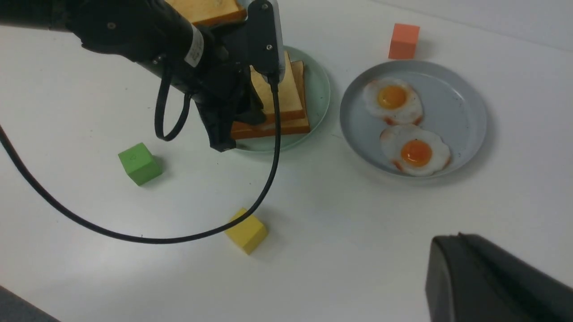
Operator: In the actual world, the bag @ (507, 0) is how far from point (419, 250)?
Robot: This photo doesn't show any bag.
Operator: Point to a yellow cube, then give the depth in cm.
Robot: (245, 233), 45.3 cm
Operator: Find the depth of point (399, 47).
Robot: It's about 58.1 cm away.
